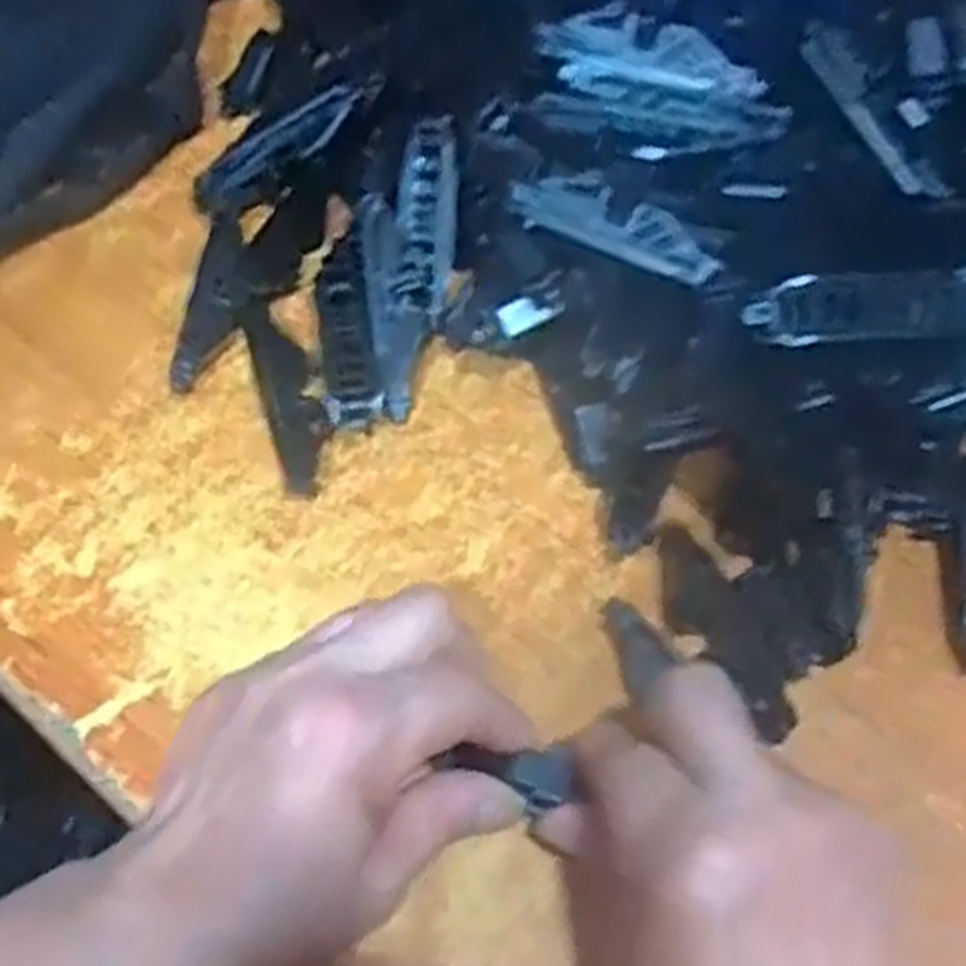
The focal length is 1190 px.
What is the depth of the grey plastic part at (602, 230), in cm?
39.0
